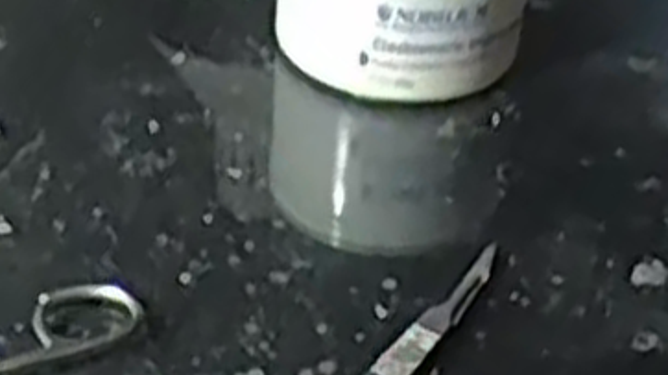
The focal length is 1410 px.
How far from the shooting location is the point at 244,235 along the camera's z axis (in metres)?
0.43

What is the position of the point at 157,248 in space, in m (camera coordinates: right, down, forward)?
(-0.053, 0.018, 0.422)

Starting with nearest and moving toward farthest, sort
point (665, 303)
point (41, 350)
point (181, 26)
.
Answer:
point (41, 350), point (665, 303), point (181, 26)

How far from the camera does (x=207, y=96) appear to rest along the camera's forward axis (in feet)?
1.64

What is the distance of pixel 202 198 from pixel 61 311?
69 mm

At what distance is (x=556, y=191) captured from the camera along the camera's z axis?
1.522 ft

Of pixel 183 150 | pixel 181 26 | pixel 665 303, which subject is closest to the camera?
pixel 665 303

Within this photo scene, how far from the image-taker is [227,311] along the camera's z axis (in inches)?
15.74

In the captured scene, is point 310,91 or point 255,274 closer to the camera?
point 255,274

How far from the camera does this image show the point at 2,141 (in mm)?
464

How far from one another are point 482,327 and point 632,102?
144 mm

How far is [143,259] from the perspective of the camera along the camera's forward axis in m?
0.42

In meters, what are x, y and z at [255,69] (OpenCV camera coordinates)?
(-0.029, -0.044, 0.519)

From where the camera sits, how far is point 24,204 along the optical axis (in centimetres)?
43.5

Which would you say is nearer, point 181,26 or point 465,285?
point 465,285

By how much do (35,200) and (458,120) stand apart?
0.15 meters

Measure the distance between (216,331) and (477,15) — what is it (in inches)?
6.11

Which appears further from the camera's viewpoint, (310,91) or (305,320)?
(310,91)

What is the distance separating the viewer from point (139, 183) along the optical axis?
44.9cm

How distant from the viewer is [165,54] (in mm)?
520

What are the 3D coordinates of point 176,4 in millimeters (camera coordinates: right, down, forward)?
(-63, -73, 560)

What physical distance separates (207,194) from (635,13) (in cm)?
22.6

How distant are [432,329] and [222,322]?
0.194ft
